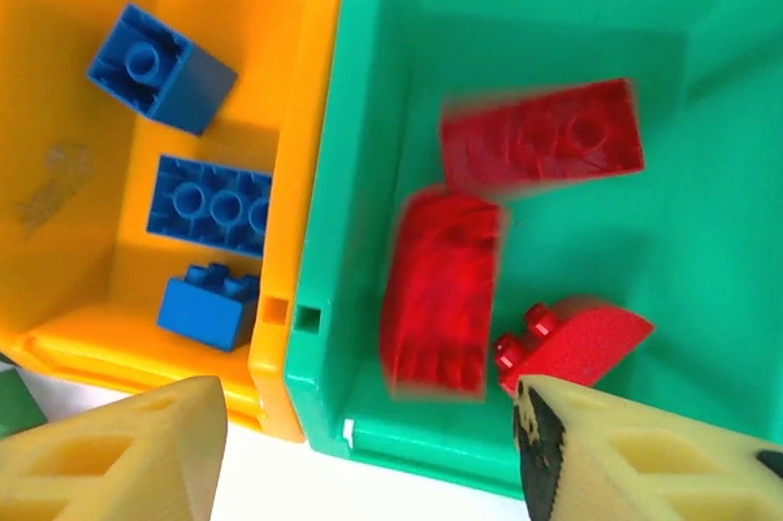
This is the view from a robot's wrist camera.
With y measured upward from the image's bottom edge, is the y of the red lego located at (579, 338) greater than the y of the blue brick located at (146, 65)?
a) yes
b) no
b
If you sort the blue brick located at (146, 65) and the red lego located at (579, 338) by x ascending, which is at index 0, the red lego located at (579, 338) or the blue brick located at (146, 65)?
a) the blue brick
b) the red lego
a
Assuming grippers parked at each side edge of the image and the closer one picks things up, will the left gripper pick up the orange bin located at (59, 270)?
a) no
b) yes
b
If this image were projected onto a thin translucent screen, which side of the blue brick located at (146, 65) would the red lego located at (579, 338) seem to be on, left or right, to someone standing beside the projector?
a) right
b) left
a
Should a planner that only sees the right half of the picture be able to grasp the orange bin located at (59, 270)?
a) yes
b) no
b
